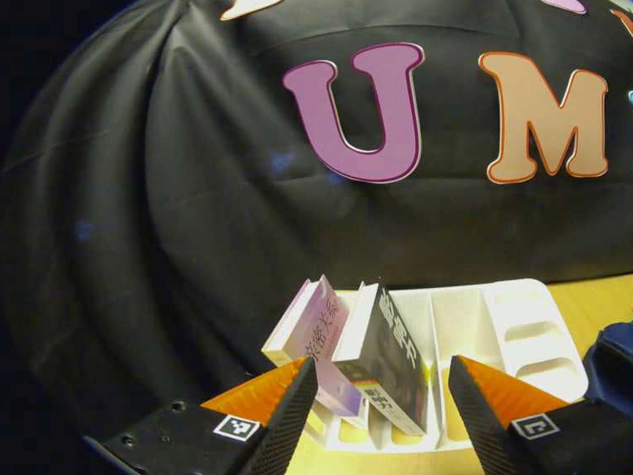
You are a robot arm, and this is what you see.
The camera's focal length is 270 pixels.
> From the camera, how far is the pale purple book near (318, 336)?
Around 29.2 cm.
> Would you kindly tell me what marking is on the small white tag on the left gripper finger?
A black-and-white square marker pattern.
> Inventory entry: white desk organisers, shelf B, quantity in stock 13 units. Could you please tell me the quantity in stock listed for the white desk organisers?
The listed quantity in stock is 13 units.
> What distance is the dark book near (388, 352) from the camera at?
The depth is 25.7 cm.
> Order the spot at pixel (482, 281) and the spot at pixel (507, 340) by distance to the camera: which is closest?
The spot at pixel (507, 340).
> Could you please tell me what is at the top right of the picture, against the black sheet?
It is an orange cutout of the letter M.
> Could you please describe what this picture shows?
A gripper with orange-lined fingers is in front of a white compartmented holder with two books standing in it, on a yellow surface with a black sheet behind bearing colourful letters.
